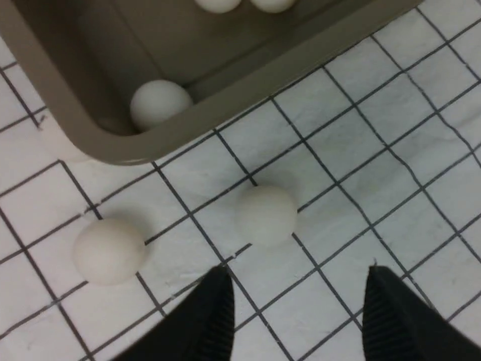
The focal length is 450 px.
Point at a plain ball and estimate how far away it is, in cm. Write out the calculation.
Location: (110, 253)
Edge pixels: (83, 277), (133, 227)
Span in pixels = sqrt((133 - 83)^2 + (277 - 227)^2) = 71 px
Actual span ≈ 4.1 cm
Distance = focal length * actual span / span in pixels = 450 * 4.1 / 71 = 26.0 cm
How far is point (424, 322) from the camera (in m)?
0.087
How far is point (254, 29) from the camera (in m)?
0.338
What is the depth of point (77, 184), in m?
0.298
